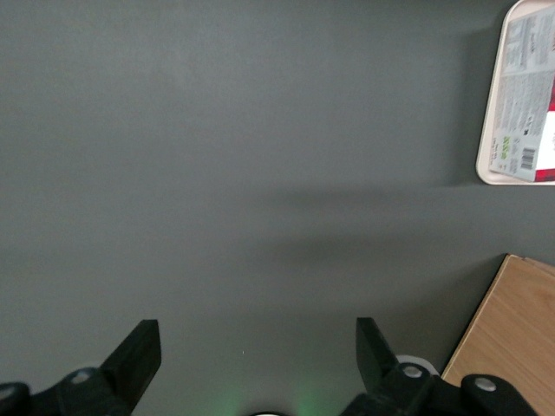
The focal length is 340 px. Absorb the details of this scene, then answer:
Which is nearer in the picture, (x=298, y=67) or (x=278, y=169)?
(x=298, y=67)

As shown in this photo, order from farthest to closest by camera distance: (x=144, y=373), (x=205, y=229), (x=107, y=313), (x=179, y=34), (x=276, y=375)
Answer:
1. (x=276, y=375)
2. (x=107, y=313)
3. (x=205, y=229)
4. (x=179, y=34)
5. (x=144, y=373)

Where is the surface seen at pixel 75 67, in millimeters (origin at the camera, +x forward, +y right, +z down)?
(457, -280, -199)

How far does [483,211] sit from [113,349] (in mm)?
681

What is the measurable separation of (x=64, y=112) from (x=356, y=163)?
1.416 ft

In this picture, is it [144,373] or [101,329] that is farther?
[101,329]

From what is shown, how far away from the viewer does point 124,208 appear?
519mm

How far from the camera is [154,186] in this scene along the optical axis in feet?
1.681

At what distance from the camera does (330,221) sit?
545 mm

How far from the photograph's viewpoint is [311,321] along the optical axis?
0.599 m

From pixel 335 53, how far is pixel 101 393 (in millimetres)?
485

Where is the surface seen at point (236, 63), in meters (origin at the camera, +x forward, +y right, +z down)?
(0.468, -0.061, -0.208)

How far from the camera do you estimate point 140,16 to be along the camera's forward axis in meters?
0.444

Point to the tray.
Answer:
(511, 181)

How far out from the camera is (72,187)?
0.505 meters

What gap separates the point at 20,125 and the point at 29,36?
0.119 metres

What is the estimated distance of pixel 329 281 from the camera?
22.73 inches

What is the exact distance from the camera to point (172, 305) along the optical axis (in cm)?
57.3
